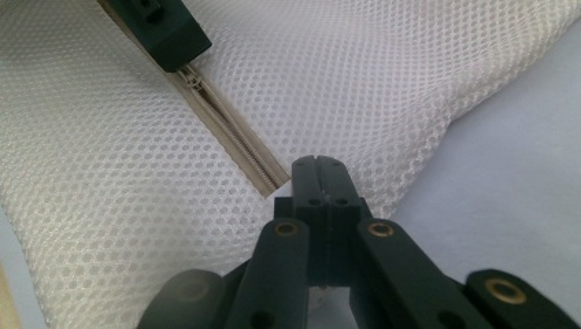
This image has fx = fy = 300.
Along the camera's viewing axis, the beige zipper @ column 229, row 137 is 11.7 cm out.
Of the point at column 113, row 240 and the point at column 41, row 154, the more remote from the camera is the point at column 41, row 154.
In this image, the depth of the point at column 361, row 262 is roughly 6.7 cm.
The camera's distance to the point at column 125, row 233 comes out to 8.9 cm.
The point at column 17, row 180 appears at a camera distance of 10.3 cm.
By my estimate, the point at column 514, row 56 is 13.7 cm from the camera.
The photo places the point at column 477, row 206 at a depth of 12.4 cm.
